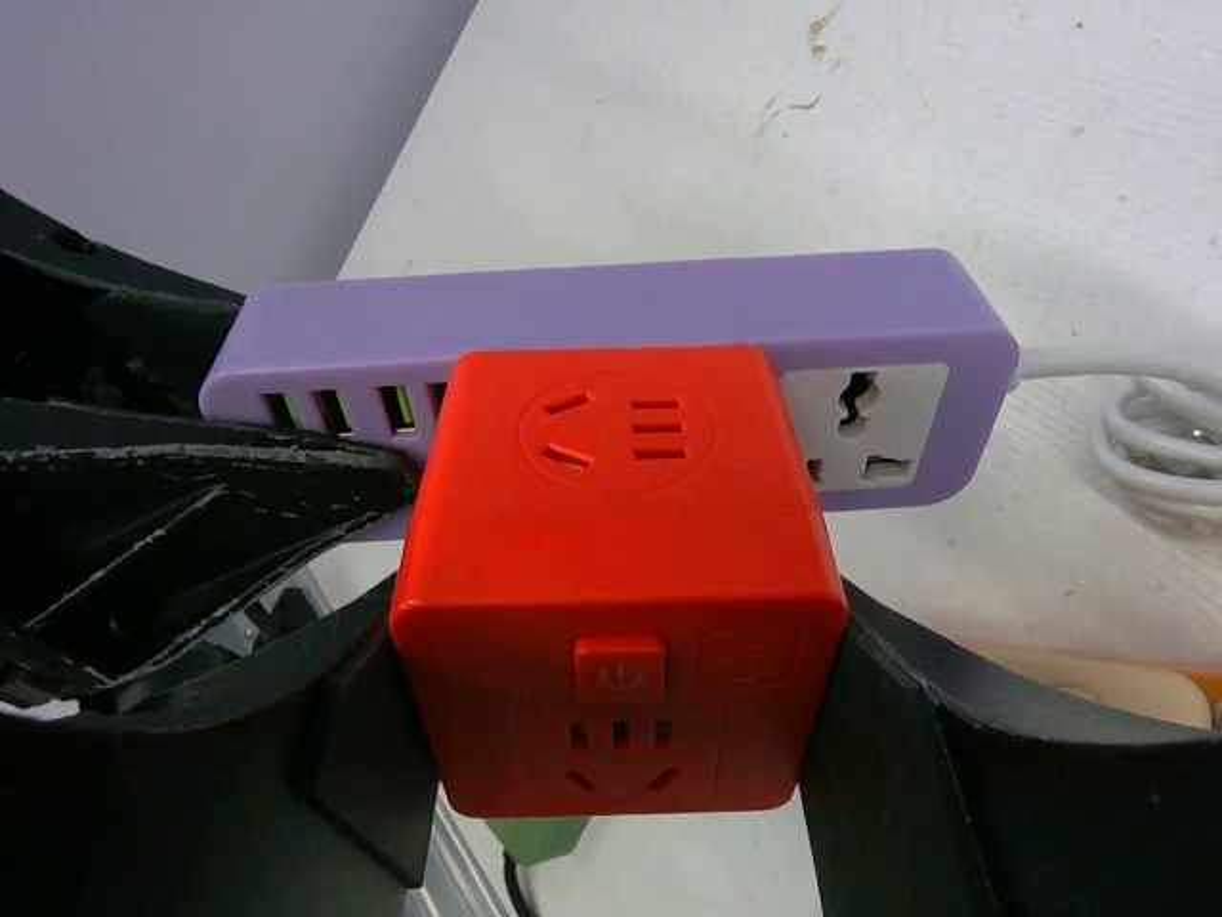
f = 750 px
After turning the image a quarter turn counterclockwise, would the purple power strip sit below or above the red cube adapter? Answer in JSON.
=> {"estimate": "below"}
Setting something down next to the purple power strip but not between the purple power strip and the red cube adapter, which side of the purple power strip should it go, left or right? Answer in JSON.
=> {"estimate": "left"}
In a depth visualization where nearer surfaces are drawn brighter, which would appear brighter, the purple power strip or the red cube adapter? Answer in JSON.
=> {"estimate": "the red cube adapter"}
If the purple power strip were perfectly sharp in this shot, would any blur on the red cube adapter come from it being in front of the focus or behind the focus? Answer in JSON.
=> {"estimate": "in front of the focus"}
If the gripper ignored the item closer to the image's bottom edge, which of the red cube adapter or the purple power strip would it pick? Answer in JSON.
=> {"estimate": "the purple power strip"}
